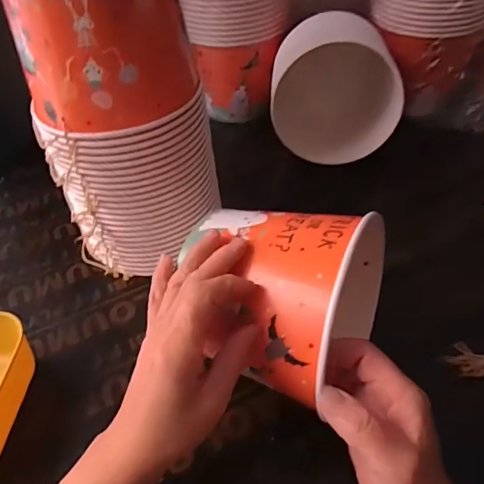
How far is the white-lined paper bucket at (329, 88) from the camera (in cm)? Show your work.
Edges: (335, 10), (335, 165)
Actual size ≈ 21.2 cm
Apparent size = 165 − 10 = 155 px
Focal length ≈ 440 px
Depth = focal length × actual size ÷ apparent size = 440 × 21.2 ÷ 155 = 60.2 cm
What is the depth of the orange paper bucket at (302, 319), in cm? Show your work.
Edges: (177, 263), (384, 263)
Actual size ≈ 17.3 cm
Apparent size = 384 − 177 = 207 px
Depth = focal length × actual size ÷ apparent size = 440 × 17.3 ÷ 207 = 36.8 cm
